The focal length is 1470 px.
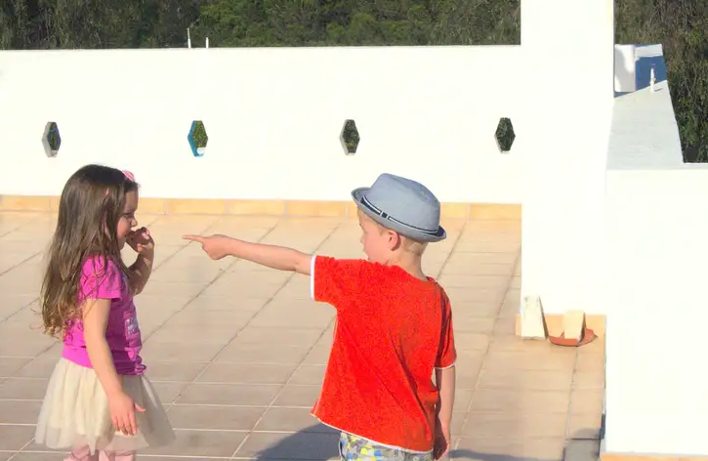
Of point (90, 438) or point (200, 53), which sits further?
point (200, 53)

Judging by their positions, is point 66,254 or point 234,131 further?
point 234,131

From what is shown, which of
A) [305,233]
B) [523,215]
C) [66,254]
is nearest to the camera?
[66,254]

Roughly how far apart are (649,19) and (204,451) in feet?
53.0

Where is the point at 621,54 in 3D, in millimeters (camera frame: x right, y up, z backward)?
(1623, 1068, -8804)

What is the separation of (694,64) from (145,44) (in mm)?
8627

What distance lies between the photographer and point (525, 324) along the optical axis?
21.8 feet

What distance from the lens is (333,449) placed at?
17.0 feet

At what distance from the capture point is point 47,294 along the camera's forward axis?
383 centimetres

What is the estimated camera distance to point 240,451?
520 centimetres

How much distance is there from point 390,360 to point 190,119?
6.49 meters

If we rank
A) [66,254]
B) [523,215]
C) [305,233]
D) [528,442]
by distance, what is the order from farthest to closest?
[305,233] > [523,215] > [528,442] > [66,254]

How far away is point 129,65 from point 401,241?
6626 millimetres

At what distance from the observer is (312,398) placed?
19.3ft

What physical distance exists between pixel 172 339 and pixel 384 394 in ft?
11.5

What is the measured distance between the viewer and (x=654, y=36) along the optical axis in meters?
20.1

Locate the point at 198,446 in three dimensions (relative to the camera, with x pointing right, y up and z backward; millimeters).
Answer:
(-549, -765, -5274)

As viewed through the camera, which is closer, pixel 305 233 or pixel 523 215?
pixel 523 215

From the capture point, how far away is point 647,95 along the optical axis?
23.1 ft

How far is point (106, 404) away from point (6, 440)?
1.64m

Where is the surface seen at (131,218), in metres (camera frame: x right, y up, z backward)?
(-0.58, 0.03, -3.86)

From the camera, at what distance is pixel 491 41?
24.4m

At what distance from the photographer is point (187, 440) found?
5350 millimetres
